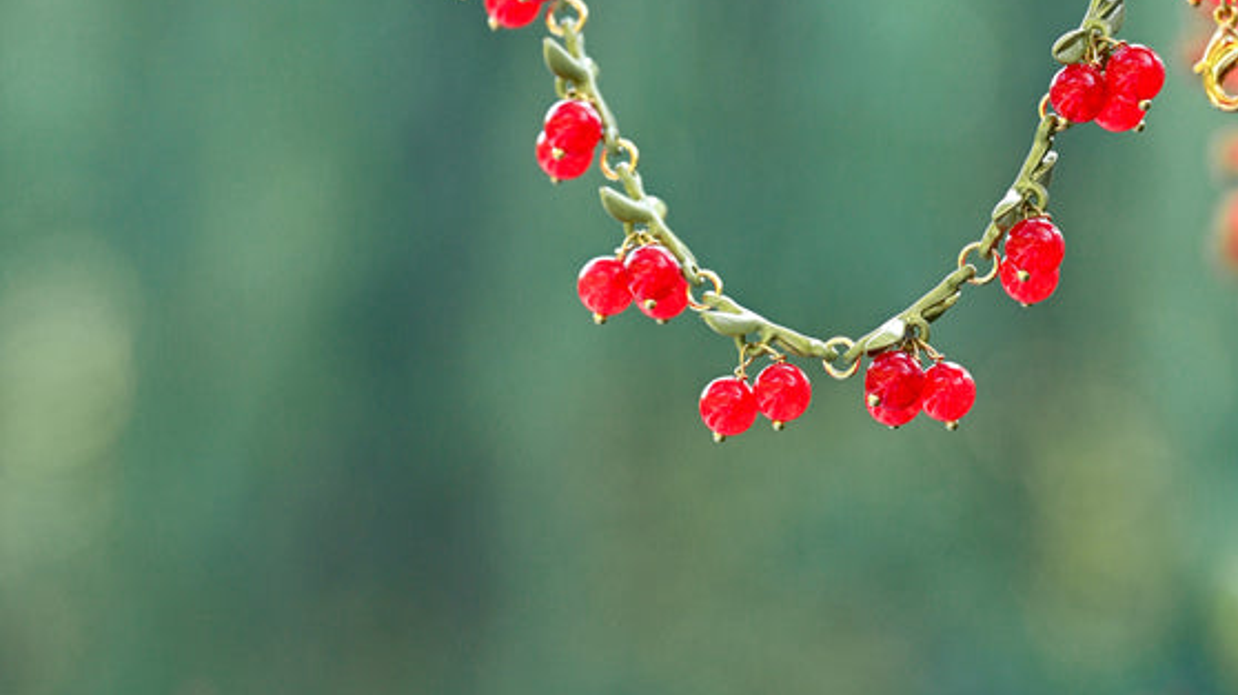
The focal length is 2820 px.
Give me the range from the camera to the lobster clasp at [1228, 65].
The lobster clasp at [1228, 65] lies at roughly 15.4 inches from the camera.

